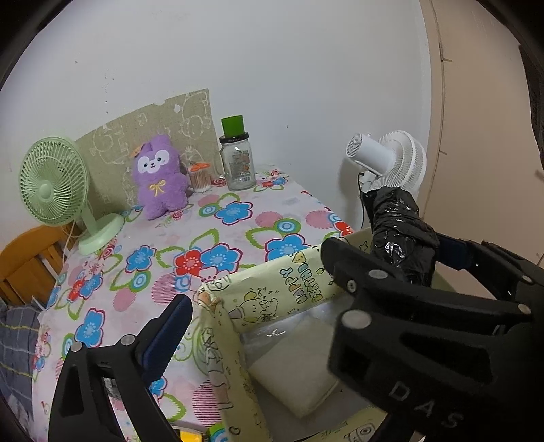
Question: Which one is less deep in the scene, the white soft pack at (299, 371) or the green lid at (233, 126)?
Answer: white soft pack

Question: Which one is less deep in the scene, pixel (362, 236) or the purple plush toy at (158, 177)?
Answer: pixel (362, 236)

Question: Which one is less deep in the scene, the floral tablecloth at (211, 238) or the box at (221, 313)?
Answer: box

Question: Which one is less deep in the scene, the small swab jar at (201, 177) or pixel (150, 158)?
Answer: pixel (150, 158)

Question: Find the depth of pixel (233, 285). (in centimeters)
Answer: 16.6

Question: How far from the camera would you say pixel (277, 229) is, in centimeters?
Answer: 37.9

